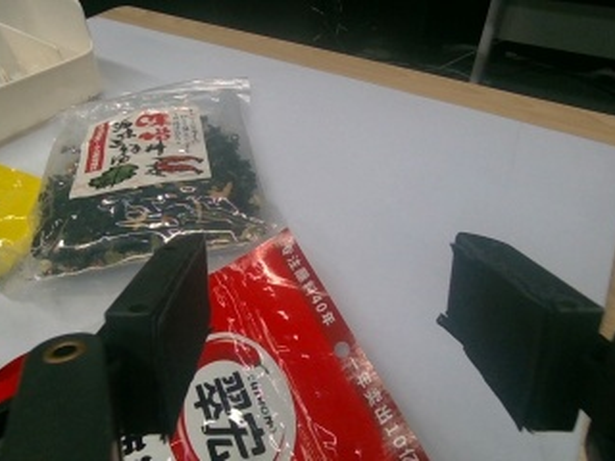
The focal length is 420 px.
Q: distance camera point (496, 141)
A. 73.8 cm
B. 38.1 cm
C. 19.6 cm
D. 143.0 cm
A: B. 38.1 cm
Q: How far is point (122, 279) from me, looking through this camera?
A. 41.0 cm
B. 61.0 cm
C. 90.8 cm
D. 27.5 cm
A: D. 27.5 cm
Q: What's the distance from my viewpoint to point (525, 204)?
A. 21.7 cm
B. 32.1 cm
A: B. 32.1 cm
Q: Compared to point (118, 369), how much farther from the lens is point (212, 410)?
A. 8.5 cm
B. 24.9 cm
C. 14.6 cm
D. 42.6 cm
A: C. 14.6 cm
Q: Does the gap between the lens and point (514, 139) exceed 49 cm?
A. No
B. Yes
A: A. No
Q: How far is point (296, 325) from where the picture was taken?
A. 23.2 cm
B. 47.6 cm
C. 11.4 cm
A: A. 23.2 cm
